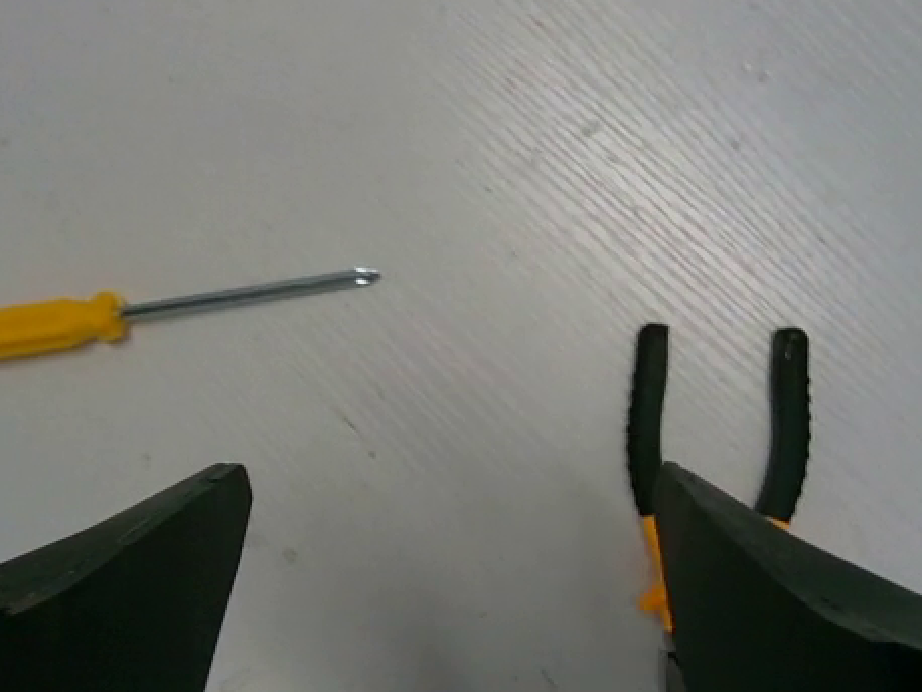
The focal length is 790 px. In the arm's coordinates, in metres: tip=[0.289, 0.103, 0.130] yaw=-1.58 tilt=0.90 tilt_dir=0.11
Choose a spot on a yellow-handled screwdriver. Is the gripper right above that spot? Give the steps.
Yellow-handled screwdriver: pixel (51, 324)
Going straight down, the gripper lands at: (517, 448)
Error right in the image ~ -0.166 m
Error up in the image ~ 0.042 m
Image right, in the arm's axes = (cos(yaw), sin(yaw)) = (cos(-1.58), sin(-1.58)) = (-0.009, -1.000)
Image up, in the arm's axes = (-sin(yaw), cos(yaw)) = (1.000, -0.009)
Move = error right * image right + error up * image up = -0.166 * (-0.009, -1.000) + 0.042 * (1.000, -0.009) = (0.043, 0.166) m
Target = tip + move = (0.289, 0.103) + (0.043, 0.166) = (0.332, 0.269) m
Length of the move = sqrt(0.043**2 + 0.166**2) = 0.171 m
Lined up (within 0.02 m)? 0.171 >= 0.02, so no
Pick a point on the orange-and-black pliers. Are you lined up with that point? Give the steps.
Orange-and-black pliers: pixel (790, 363)
Going straight down, the gripper lands at: (517, 448)
Error right in the image ~ 0.086 m
Error up in the image ~ 0.028 m
Image right, in the arm's axes = (cos(yaw), sin(yaw)) = (cos(-1.58), sin(-1.58)) = (-0.009, -1.000)
Image up, in the arm's axes = (-sin(yaw), cos(yaw)) = (1.000, -0.009)
Move = error right * image right + error up * image up = 0.086 * (-0.009, -1.000) + 0.028 * (1.000, -0.009) = (0.027, -0.086) m
Target = tip + move = (0.289, 0.103) + (0.027, -0.086) = (0.316, 0.017) m
Length of the move = sqrt(0.027**2 + (-0.086)**2) = 0.090 m
Lined up (within 0.02 m)? 0.090 >= 0.02, so no
